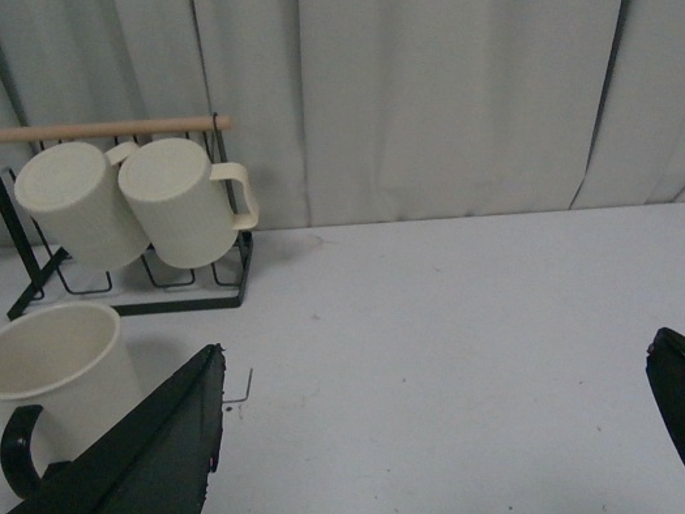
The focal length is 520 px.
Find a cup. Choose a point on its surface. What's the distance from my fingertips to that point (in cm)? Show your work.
Where the fingertips would meet: pixel (413, 347), depth: about 10.0 cm
Cup: pixel (170, 181), depth: about 42.7 cm
Ahead = object depth - fingertip depth = 42.7 - 10.0 = 32.7 cm
Right of the fingertips: about -17.5 cm
Down from the fingertips: about -6.3 cm
Total distance = sqrt(ahead^2 + right^2 + down^2) = sqrt(32.7^2 + (-17.5)^2 + (-6.3)^2) = 37.6 cm
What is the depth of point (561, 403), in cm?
41.3
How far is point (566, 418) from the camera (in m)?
0.401
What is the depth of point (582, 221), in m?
0.662
